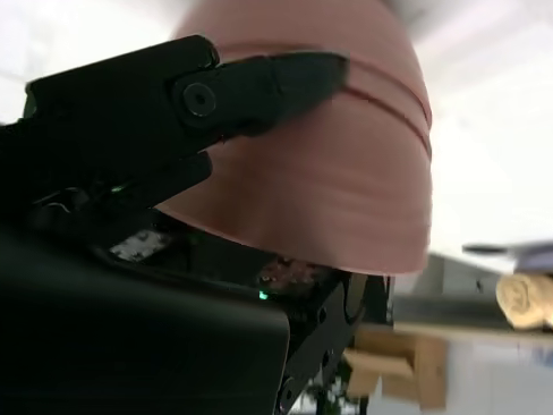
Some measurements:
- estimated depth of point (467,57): 22 cm
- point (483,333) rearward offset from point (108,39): 127 cm
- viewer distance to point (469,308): 167 cm
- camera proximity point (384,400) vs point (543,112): point (543,112)
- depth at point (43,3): 23 cm
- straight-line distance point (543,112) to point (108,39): 26 cm
